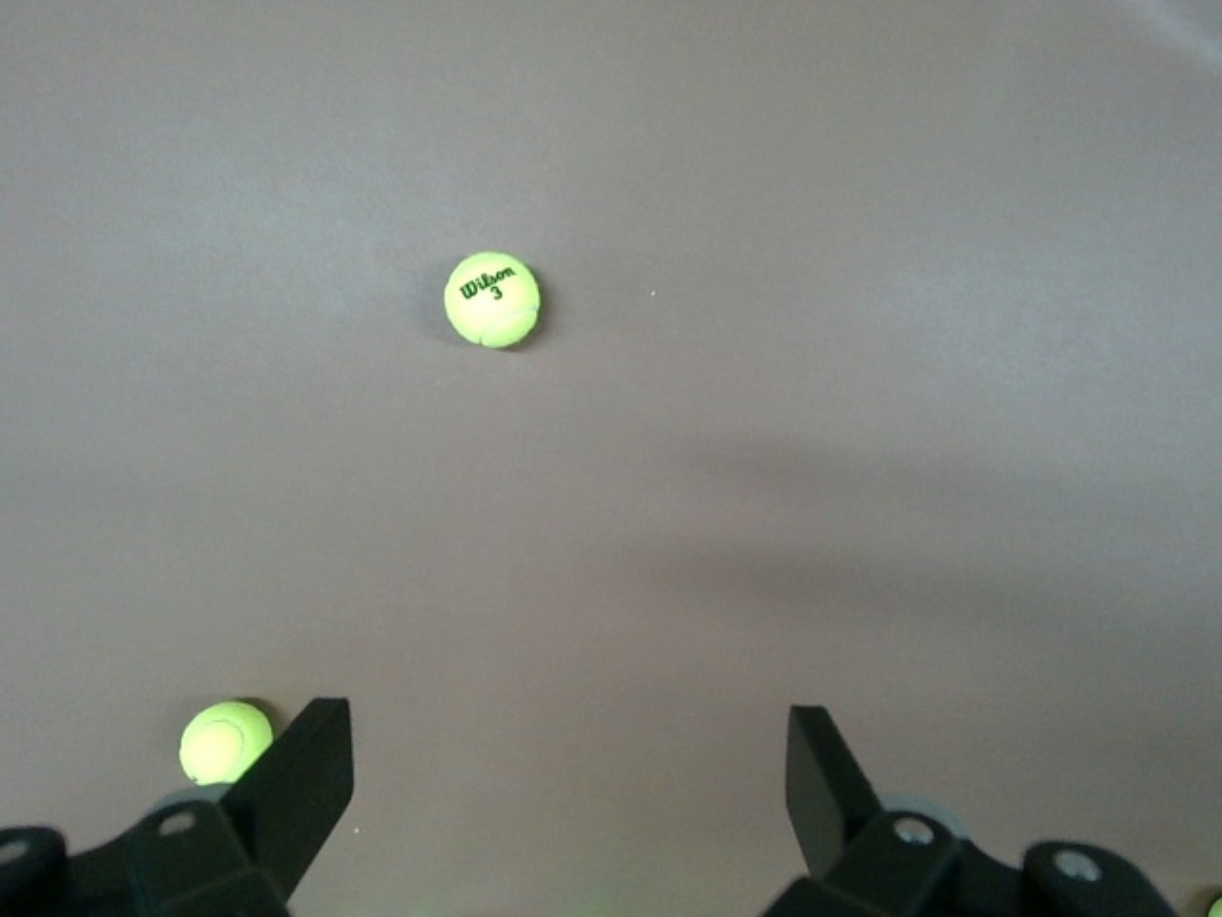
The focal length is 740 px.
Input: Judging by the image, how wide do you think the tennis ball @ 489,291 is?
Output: The tennis ball @ 489,291: about 66 millimeters.
